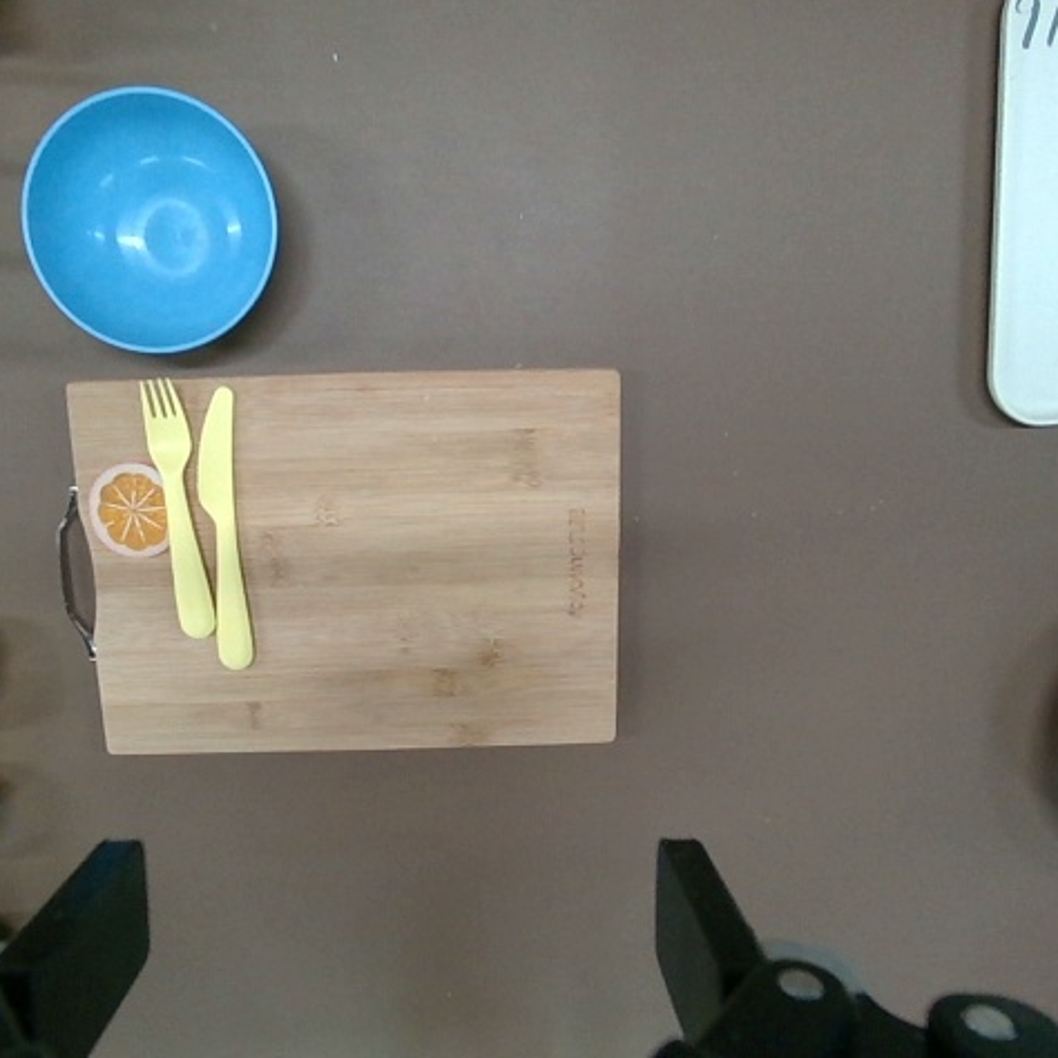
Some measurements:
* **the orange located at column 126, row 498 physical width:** 5 cm
